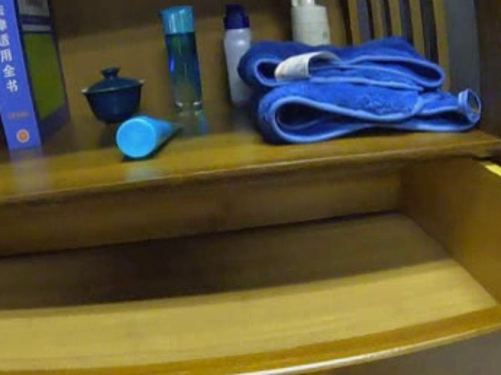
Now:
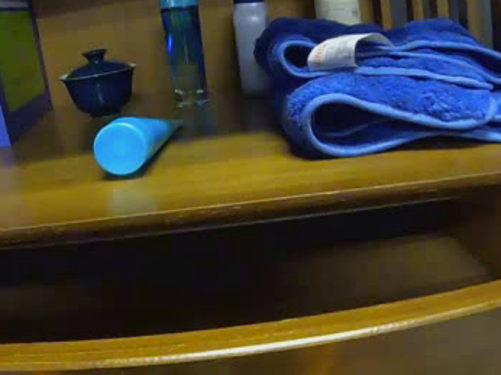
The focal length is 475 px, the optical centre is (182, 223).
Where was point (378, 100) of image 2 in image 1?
[326, 101]
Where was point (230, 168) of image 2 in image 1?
[217, 153]
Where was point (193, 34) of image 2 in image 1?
[191, 55]
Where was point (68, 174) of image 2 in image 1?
[89, 161]
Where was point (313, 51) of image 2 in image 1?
[279, 66]
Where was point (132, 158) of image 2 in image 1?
[145, 145]
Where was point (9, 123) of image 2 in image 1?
[40, 126]
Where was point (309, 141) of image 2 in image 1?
[275, 132]
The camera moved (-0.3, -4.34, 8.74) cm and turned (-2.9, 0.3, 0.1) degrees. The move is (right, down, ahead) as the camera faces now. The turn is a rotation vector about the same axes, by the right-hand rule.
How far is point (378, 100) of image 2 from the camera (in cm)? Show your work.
Match in image 1: (326, 101)
Lens distortion: too large to triangulate
Estimated depth ≈ 23.6 cm
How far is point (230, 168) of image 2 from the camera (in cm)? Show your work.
Match in image 1: (217, 153)
Lens distortion: too large to triangulate
Estimated depth ≈ 25.7 cm
